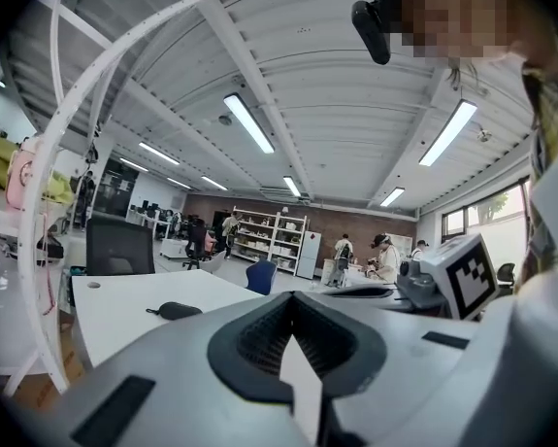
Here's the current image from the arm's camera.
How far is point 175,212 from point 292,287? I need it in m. 5.516 m.
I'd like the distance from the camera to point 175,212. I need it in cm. 552.3 cm.
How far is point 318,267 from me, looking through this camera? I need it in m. 4.814 m.
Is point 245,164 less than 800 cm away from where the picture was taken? Yes.
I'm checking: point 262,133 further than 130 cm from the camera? Yes.
